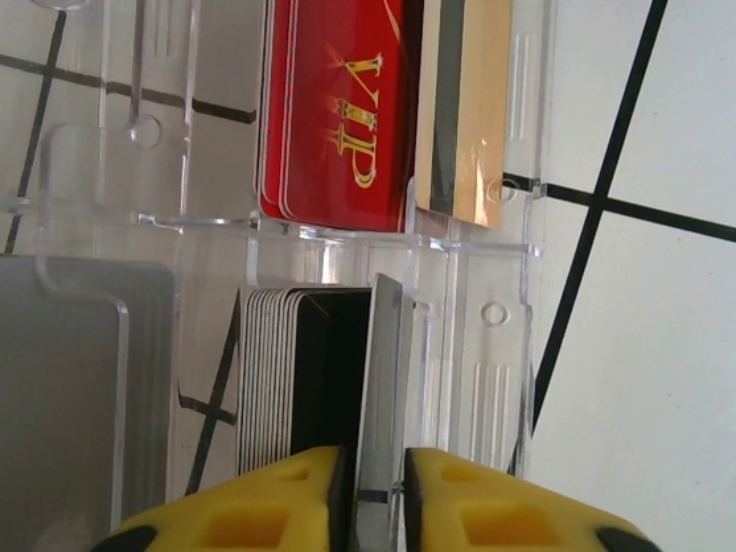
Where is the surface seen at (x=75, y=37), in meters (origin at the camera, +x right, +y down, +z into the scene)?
(-0.108, -0.088, 0.193)

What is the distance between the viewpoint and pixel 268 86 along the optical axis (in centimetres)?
9.0

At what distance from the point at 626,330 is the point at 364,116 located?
0.320ft

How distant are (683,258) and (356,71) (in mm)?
105

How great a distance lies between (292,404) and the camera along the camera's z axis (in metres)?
0.085

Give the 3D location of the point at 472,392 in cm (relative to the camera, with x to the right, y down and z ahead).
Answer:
(3.1, 3.5, 15.6)

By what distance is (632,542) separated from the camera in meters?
0.060

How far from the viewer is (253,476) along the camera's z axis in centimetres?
7.7

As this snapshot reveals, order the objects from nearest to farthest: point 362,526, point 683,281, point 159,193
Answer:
point 362,526, point 683,281, point 159,193

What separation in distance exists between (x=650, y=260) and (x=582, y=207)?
2.4 centimetres

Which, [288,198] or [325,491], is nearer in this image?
[325,491]

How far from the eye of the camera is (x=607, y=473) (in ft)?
0.486

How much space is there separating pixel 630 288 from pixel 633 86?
2.25 inches

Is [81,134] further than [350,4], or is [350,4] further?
[81,134]

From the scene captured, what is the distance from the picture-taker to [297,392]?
8.5 centimetres

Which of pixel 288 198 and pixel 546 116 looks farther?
pixel 546 116

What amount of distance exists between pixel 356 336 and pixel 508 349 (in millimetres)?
78

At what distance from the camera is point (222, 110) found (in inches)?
6.98

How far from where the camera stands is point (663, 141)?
14.5 cm

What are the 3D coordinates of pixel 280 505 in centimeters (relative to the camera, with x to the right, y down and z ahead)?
(-1.2, 3.1, 7.0)

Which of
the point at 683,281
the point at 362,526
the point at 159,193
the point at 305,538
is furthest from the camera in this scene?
the point at 159,193

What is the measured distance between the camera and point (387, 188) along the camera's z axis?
112 mm

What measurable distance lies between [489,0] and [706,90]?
0.066 meters
